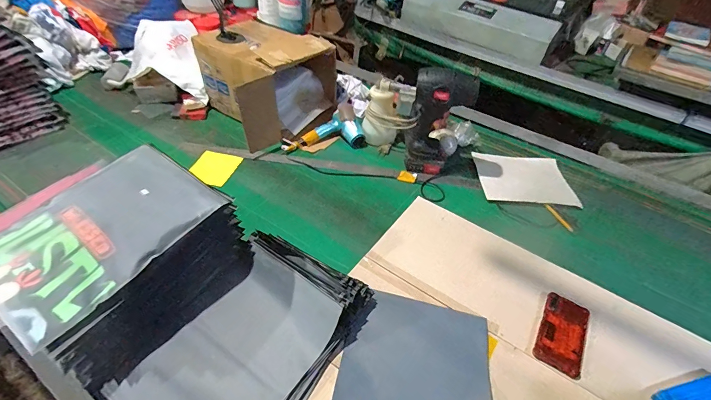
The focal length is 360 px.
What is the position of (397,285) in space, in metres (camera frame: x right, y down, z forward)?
(0.089, 0.183, 0.772)

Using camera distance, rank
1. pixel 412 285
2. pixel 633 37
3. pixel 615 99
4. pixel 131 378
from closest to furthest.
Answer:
pixel 131 378 < pixel 412 285 < pixel 615 99 < pixel 633 37

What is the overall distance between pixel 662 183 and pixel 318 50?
114.5cm

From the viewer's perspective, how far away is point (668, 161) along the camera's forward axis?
1.507 metres

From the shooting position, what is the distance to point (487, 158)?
1109 mm

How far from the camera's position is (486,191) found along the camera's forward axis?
100.4 cm

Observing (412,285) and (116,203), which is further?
(412,285)

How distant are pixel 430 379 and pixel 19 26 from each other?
169.5 cm

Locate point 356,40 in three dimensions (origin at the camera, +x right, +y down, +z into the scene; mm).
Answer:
(4, -1000, 2275)

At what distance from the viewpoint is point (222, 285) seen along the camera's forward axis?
29.13 inches

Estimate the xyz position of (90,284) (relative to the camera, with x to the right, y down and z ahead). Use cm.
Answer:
(-40.4, 12.9, 55.3)

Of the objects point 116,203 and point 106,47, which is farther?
point 106,47

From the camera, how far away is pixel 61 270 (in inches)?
21.76

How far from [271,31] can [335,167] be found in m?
0.487

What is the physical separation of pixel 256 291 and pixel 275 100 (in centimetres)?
57.6

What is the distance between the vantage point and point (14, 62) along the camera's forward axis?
98.9cm

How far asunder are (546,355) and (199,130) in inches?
43.73

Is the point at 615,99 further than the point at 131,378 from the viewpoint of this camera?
Yes

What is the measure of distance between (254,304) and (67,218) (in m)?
0.347

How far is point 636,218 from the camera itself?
96.5cm

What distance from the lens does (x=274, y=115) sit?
1.067 metres

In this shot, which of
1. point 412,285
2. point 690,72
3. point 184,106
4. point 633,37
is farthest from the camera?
point 633,37

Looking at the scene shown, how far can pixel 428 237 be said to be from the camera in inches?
34.05
